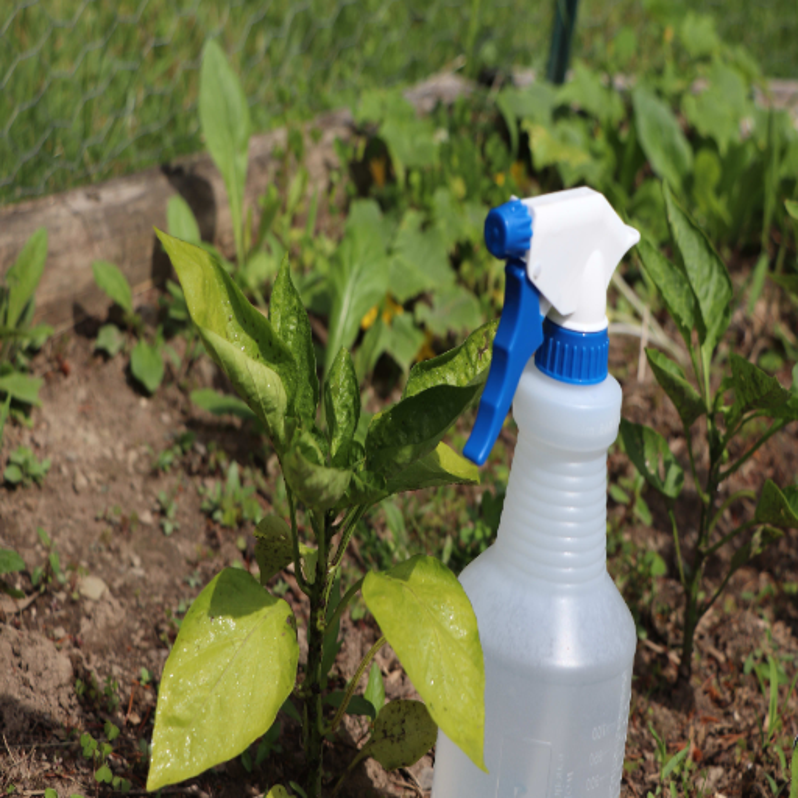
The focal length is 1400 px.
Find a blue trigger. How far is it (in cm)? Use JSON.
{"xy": [507, 359], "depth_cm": 56.1}
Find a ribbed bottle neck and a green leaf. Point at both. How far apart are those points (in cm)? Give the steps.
Ribbed bottle neck: pixel (555, 515), depth ≈ 60.0 cm
Green leaf: pixel (222, 678), depth ≈ 56.7 cm
Offset in the image plane ≈ 15.3 cm
Depth offset = 60.0 − 56.7 = 3.3 cm
Total distance = √(offset in the image plane² + depth offset²) = √(15.3² + 3.3²) = 15.7 cm
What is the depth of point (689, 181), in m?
1.25
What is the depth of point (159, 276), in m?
1.03
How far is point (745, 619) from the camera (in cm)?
88.1
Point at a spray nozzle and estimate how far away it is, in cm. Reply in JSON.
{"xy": [550, 289], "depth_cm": 56.4}
